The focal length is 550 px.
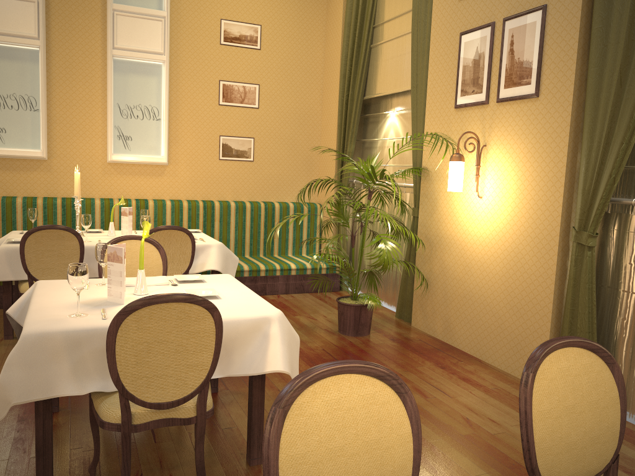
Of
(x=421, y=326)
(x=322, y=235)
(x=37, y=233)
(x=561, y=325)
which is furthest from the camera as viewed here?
(x=322, y=235)

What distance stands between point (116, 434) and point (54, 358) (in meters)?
0.91

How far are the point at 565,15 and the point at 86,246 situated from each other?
155 inches

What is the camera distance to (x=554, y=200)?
3694mm

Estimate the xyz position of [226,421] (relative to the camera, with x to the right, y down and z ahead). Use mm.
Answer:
(-517, 1040, 3110)

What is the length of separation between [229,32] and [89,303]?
480 cm

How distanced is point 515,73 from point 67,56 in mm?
4601

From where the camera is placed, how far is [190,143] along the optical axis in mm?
6536

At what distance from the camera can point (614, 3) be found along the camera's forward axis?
331 centimetres

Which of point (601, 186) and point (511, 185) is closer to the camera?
point (601, 186)

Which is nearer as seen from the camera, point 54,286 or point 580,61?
point 54,286

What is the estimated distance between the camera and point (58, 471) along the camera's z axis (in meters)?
2.54

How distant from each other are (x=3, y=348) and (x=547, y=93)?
14.3 ft

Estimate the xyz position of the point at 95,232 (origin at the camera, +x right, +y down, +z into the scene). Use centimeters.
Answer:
(-213, -6, 526)

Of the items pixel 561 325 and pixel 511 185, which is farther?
pixel 511 185

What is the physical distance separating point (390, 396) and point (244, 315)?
124cm

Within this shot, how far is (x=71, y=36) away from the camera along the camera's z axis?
5.89m

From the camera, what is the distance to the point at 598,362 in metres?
1.73

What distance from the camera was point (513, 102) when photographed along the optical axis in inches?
159

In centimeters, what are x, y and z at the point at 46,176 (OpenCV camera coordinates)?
(-294, -67, 596)

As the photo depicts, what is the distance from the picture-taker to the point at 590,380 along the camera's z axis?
5.54 feet

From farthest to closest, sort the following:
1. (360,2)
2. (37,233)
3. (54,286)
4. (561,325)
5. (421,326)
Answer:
(360,2) > (421,326) > (37,233) > (561,325) > (54,286)

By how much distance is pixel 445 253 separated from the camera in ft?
15.7
